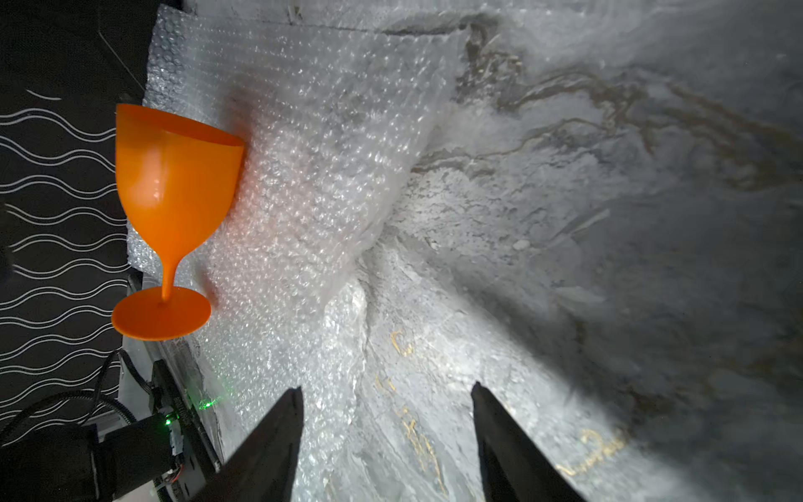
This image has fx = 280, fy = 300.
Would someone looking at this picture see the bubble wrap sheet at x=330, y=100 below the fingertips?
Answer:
No.
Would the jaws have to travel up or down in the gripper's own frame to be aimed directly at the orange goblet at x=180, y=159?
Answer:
In the tool frame, pointing straight at the orange goblet at x=180, y=159 requires the gripper to move up.
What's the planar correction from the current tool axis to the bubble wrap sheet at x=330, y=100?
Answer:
Aligning the claw with the bubble wrap sheet at x=330, y=100 in gripper coordinates takes 3.9 cm left and 8.6 cm up.
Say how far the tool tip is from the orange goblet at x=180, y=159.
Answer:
20.7 cm from the fingertips.
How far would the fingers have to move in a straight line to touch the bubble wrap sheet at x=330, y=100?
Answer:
The fingertips are 15.8 cm from the bubble wrap sheet at x=330, y=100.
